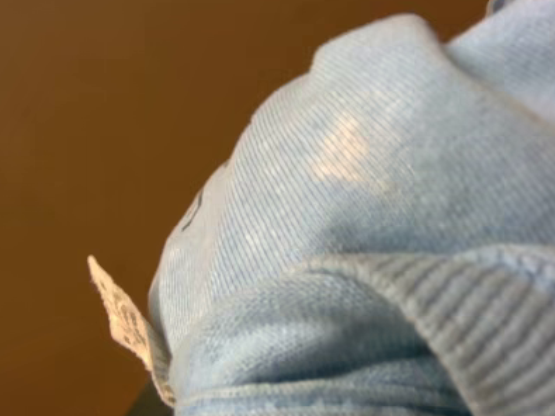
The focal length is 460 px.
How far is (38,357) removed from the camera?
0.483 m

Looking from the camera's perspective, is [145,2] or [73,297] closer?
[145,2]

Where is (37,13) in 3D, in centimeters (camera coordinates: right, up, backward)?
(-13.4, 10.9, -24.1)

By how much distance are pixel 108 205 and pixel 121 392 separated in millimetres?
307

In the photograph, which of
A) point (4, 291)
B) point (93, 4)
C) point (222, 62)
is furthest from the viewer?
point (4, 291)

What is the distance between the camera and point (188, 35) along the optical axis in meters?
0.256

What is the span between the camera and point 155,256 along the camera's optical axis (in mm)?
379

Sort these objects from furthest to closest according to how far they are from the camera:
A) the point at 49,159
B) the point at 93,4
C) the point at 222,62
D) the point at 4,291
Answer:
the point at 4,291
the point at 49,159
the point at 222,62
the point at 93,4

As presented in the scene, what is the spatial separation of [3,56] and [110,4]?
0.077 m

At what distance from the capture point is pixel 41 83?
26.9 cm

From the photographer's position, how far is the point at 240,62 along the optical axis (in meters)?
0.271

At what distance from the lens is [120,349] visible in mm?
473

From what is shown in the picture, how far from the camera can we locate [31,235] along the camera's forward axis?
1.175ft

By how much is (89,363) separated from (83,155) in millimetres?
290

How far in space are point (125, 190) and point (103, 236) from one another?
5.6cm

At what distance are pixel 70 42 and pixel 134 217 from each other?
0.463 feet

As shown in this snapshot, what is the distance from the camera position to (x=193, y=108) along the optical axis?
0.289 metres

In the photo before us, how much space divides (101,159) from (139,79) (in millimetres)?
71

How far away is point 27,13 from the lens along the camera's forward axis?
24.1cm

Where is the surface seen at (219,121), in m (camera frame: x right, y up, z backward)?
(-0.038, 0.057, -0.297)

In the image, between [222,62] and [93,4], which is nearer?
[93,4]

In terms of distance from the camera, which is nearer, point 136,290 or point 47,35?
point 47,35

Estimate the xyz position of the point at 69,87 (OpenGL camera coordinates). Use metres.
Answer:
(-0.130, 0.075, -0.273)
